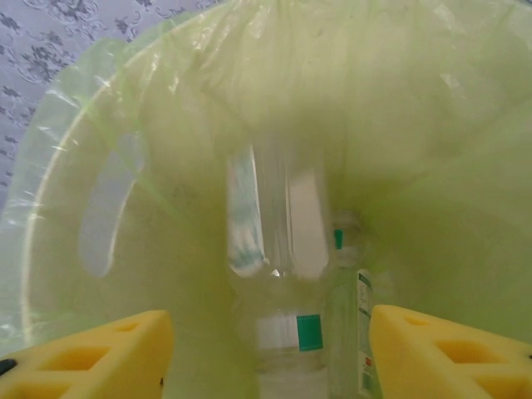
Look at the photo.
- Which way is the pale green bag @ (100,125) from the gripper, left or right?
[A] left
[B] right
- A
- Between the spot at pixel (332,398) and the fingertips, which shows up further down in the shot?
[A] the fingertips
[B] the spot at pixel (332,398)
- B
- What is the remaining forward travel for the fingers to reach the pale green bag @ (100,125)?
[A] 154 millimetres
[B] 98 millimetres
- B
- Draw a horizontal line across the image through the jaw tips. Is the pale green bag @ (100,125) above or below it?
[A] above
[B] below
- A
